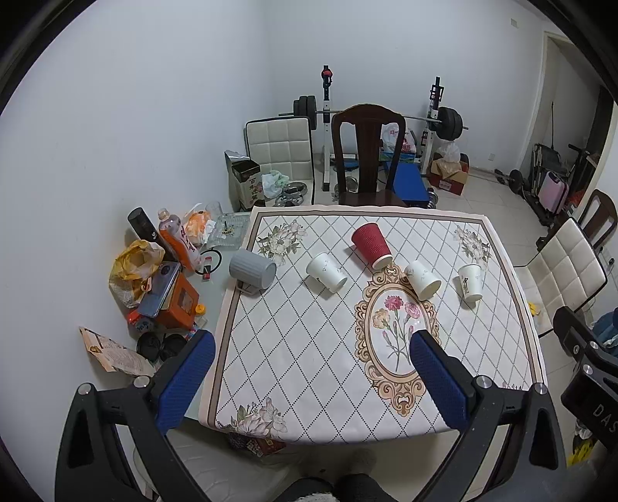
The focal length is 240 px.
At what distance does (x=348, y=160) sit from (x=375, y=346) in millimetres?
2190

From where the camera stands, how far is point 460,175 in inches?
73.81

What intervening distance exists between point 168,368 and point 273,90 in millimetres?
2393

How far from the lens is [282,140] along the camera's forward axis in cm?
133.5

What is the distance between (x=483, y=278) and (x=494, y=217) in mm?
1843

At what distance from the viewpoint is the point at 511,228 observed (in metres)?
1.718

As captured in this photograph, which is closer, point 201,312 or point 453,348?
point 453,348

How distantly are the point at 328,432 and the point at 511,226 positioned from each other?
2492 mm

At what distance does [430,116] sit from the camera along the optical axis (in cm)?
171.2

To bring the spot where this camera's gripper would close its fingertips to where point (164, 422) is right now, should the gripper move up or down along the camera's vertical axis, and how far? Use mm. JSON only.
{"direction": "down", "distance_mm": 26}

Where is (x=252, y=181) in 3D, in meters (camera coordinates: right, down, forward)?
(-0.306, -0.420, 1.165)

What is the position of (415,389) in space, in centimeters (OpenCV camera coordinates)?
(23.2, 28.3, 43.4)

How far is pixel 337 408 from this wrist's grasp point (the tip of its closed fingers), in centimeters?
40.9

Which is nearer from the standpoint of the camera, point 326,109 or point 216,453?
point 216,453

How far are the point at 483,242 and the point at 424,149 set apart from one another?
1792 millimetres

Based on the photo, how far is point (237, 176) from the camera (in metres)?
1.126

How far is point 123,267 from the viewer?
0.460 meters

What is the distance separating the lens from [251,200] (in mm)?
1242

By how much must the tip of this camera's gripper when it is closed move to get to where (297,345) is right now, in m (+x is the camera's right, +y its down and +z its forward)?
(-0.031, 0.160, 0.397)

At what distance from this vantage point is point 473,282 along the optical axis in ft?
1.727

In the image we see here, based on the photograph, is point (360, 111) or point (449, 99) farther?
point (449, 99)

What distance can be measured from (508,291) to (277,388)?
0.726 m

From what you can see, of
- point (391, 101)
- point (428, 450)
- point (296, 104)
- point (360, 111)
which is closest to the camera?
point (428, 450)

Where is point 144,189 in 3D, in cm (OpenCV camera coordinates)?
(-50.6, -22.2, 56.8)

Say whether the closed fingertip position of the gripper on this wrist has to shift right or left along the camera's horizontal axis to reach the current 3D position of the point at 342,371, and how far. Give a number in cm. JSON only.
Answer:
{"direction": "right", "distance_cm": 7.0}

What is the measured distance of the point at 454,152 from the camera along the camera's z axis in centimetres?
180.7

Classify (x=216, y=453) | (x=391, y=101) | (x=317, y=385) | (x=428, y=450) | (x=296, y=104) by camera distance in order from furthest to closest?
(x=391, y=101) → (x=296, y=104) → (x=428, y=450) → (x=216, y=453) → (x=317, y=385)
